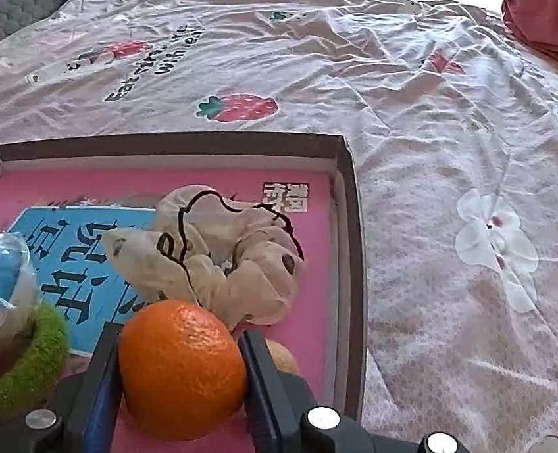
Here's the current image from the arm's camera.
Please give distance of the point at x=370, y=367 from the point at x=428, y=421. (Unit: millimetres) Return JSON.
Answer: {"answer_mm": 39}
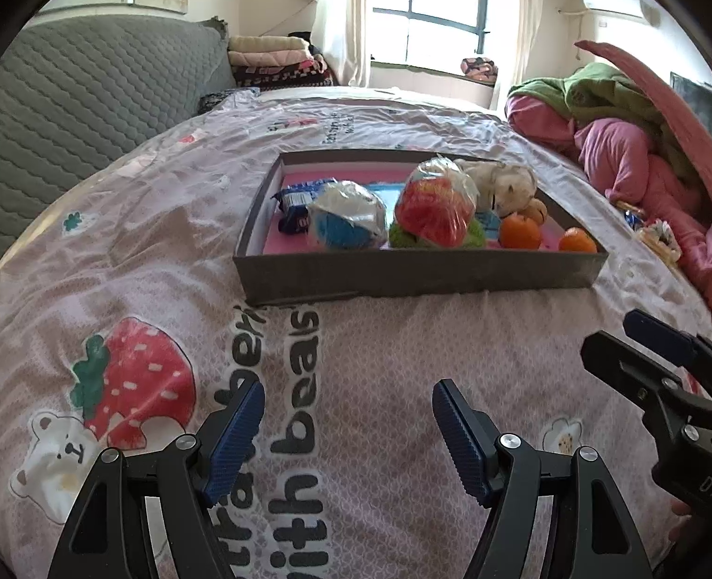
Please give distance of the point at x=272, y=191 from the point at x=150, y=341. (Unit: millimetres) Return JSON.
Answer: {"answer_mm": 193}
